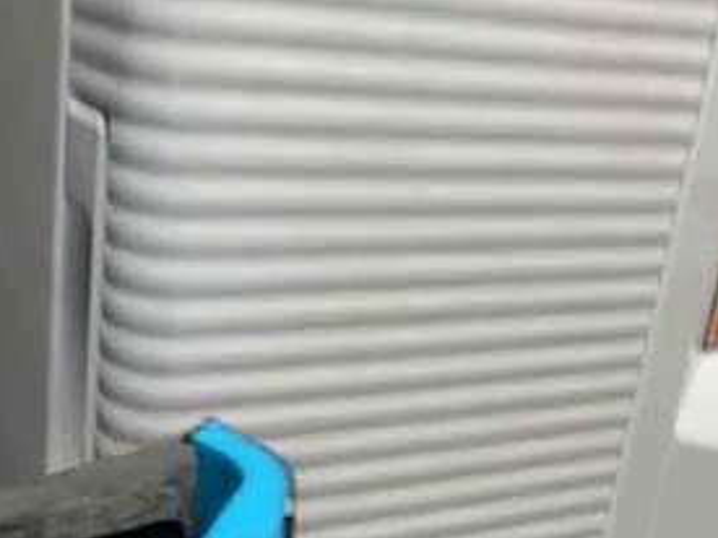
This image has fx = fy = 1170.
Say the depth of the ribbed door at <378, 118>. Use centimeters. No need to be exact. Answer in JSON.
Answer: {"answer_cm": 22}
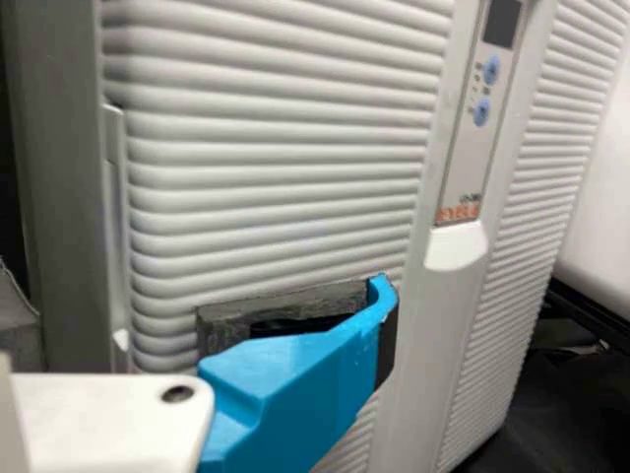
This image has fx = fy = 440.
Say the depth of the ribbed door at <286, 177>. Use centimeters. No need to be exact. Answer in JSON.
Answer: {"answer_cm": 16}
